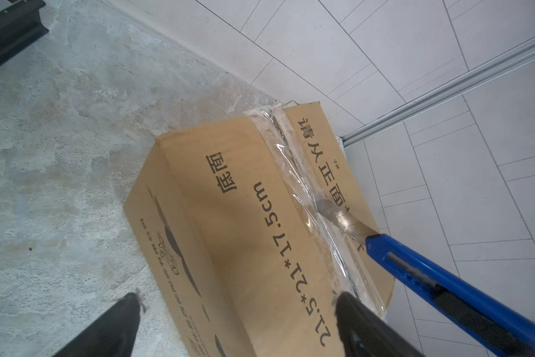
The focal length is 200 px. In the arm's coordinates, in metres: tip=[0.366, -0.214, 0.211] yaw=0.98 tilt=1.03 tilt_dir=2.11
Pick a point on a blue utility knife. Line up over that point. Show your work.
Blue utility knife: pixel (448, 285)
Where the gripper would land: (135, 293)
Error right in the image ≈ 0.116 m
Error up in the image ≈ 0.006 m
Image right, in the arm's axes = (cos(yaw), sin(yaw)) = (cos(0.98), sin(0.98)) = (0.557, 0.830)
Image up, in the arm's axes = (-sin(yaw), cos(yaw)) = (-0.830, 0.557)
Move = error right × image right + error up × image up = 0.116 × (0.557, 0.830) + 0.006 × (-0.830, 0.557) = (0.060, 0.100) m
Goal = tip + move = (0.366, -0.214) + (0.060, 0.100) = (0.426, -0.114) m
Length of the move = √(0.060² + 0.100²) = 0.117 m
Lined up before the move (within 0.02 m)? 0.117 ≥ 0.02, so no
